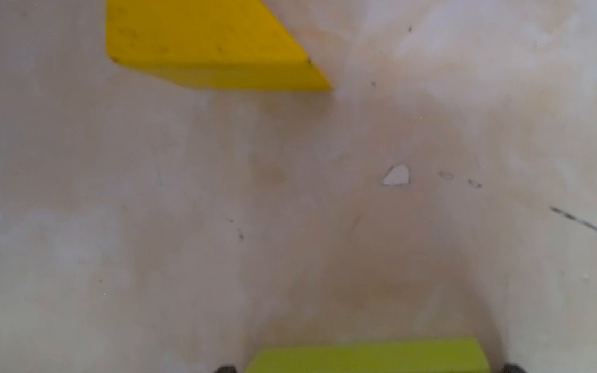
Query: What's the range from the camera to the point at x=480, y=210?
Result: 8.8cm
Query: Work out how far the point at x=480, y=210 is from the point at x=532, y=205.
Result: 1.3cm
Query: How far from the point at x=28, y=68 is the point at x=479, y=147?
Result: 12.9cm
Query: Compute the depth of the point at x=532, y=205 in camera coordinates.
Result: 8.4cm
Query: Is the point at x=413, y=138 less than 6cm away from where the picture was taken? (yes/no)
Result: no
